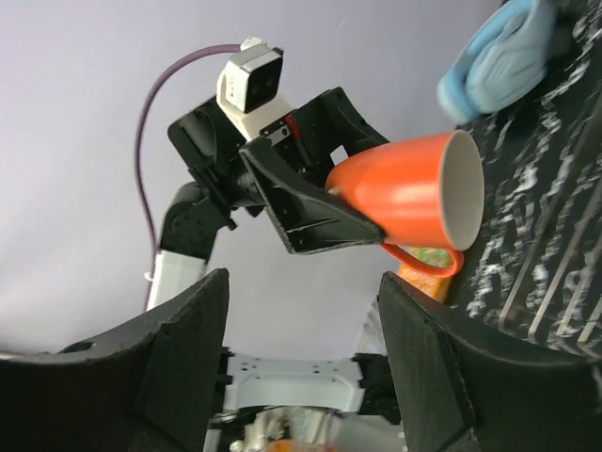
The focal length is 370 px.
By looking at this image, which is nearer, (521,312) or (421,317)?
(421,317)

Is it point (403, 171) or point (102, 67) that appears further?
point (102, 67)

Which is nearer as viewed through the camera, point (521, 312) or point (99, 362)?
point (99, 362)

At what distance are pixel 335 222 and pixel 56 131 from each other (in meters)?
0.65

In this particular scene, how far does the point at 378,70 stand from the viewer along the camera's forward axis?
75.0cm

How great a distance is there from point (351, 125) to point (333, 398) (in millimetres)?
389

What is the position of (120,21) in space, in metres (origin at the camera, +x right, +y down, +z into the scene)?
(-0.328, -0.372, 0.649)

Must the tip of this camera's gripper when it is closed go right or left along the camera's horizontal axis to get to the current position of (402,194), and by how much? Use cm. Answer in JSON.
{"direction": "right", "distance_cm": 6.7}

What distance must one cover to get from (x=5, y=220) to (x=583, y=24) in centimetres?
101.9

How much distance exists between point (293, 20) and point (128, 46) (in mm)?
307

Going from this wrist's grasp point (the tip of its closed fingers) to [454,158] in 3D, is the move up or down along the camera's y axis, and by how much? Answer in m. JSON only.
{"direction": "up", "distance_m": 0.067}

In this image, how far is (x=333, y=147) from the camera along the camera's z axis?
339 mm

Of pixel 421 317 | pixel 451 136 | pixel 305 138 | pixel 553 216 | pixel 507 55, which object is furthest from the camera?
pixel 507 55

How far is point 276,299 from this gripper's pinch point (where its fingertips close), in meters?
0.71

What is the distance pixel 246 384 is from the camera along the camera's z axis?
493mm

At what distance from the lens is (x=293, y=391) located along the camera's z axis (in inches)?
20.17

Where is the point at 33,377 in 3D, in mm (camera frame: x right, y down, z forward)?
(-33, 18, 45)

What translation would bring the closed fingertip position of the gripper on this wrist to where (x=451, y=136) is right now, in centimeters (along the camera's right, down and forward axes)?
(9.6, -8.0, 8.6)

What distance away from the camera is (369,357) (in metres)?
0.58

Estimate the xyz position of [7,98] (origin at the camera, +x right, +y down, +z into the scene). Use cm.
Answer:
(-53.0, -23.5, 65.0)

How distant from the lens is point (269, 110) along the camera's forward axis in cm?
31.3

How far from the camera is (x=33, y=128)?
2.192 feet

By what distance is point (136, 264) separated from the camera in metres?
0.77

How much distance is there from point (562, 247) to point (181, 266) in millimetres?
456

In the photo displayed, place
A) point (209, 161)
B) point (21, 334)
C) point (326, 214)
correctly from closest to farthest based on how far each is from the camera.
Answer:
point (326, 214) → point (209, 161) → point (21, 334)

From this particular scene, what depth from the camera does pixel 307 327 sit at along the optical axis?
0.88 metres

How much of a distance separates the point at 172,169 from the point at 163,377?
69.9cm
